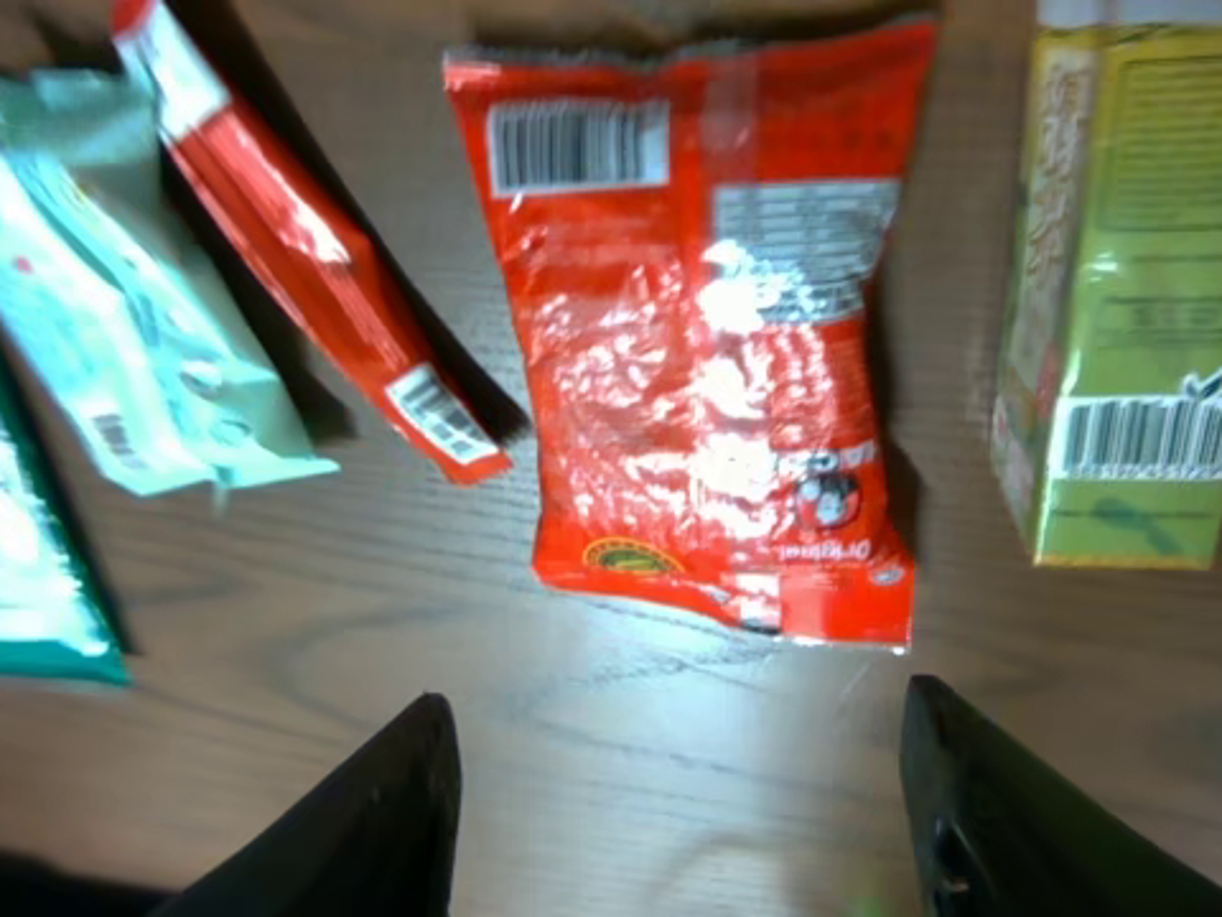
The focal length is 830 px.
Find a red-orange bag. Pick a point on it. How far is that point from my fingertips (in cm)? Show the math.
Where the fingertips would meet: pixel (660, 758), depth ≈ 9.5 cm
Red-orange bag: pixel (688, 179), depth ≈ 18.1 cm
Forward = object depth - fingertip depth = 18.1 - 9.5 = 8.6 cm
Right of the fingertips ≈ 0.6 cm
Down from the fingertips ≈ -9.5 cm
Total distance = √(forward² + right² + down²) = √(8.6² + 0.6² + (-9.5)²) = 12.8 cm
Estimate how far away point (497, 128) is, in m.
0.191
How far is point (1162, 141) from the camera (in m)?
0.143
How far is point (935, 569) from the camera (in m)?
0.256
